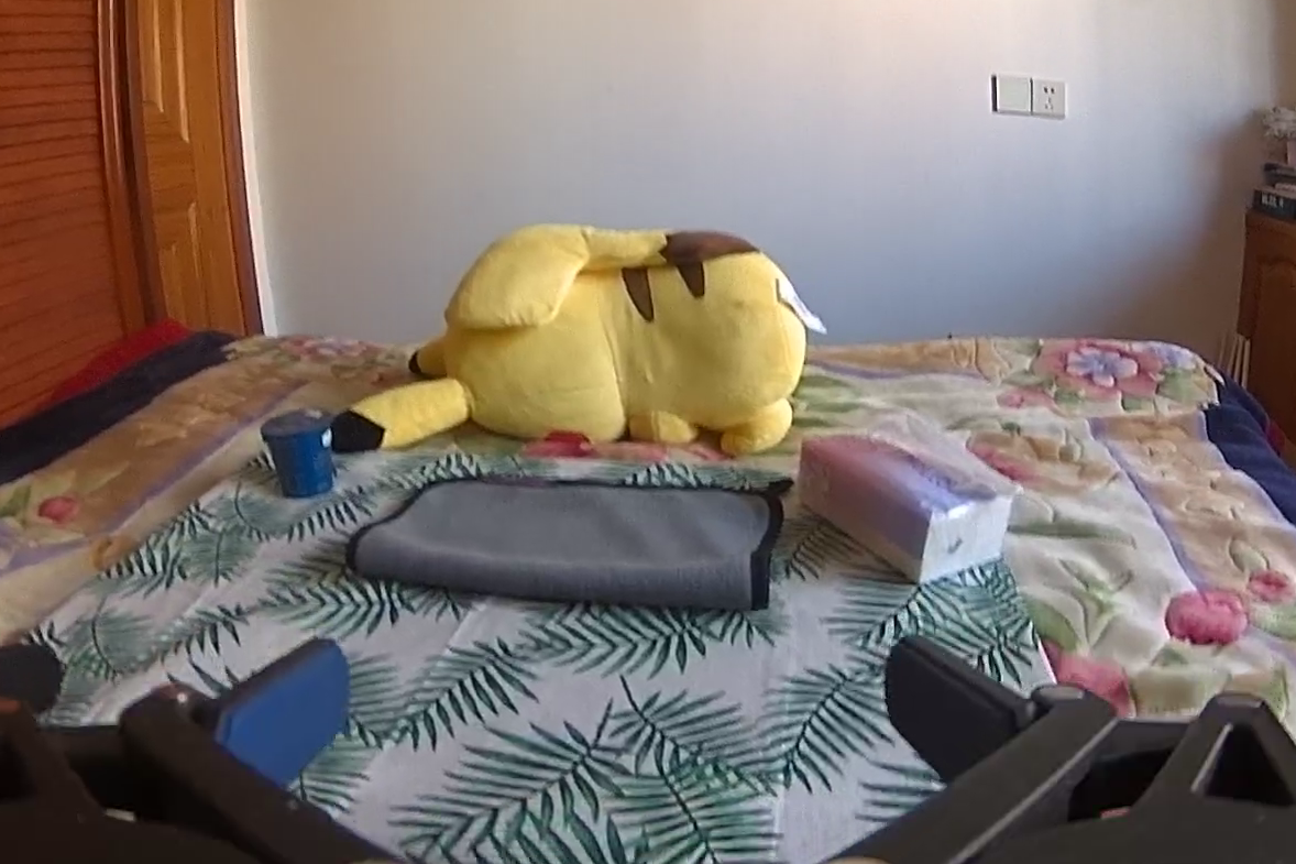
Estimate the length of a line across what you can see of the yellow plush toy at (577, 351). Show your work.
Physical size ~ 21.7 cm
Endpoints: (577, 432), (578, 227)
Apparent size = sqrt((578 - 577)**2 + (432 - 227)**2) = 205 px
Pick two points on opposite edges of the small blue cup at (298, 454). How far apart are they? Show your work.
Physical size ~ 7.7 cm
Endpoints: (296, 411), (300, 498)
Apparent size = sqrt((300 - 296)**2 + (498 - 411)**2) = 87 px
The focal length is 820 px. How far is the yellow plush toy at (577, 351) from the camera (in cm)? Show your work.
Distance = focal length * physical size / apparent size = 820 * 21.7 / 205 = 86.8 cm
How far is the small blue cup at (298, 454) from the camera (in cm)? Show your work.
Distance = focal length * physical size / apparent size = 820 * 7.7 / 87 = 72.6 cm
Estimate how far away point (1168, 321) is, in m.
1.575
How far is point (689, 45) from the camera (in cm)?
163.3
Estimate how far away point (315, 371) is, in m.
1.056
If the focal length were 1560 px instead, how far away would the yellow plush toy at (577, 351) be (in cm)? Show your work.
Distance = focal length * physical size / apparent size = 1560 * 21.7 / 205 = 165.1 cm
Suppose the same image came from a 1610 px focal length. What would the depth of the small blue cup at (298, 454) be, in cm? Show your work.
Distance = focal length * physical size / apparent size = 1610 * 7.7 / 87 = 142.5 cm
